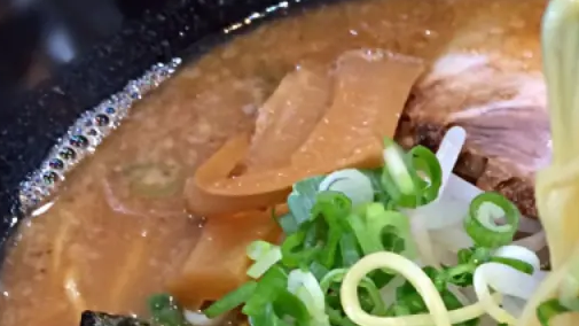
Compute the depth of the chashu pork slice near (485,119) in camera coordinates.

Roughly 14.3 inches.

